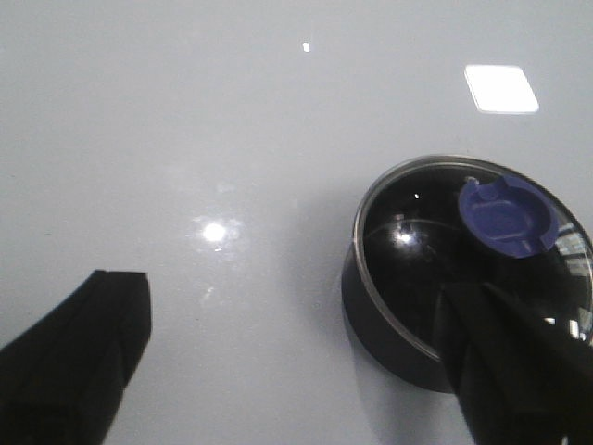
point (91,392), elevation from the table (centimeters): 26.7
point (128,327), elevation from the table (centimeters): 25.4
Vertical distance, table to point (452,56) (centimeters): 0.0
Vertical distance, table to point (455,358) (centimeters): 25.5
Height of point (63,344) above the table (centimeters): 26.3
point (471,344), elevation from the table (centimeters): 26.5
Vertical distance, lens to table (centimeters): 36.1
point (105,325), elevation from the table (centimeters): 26.0
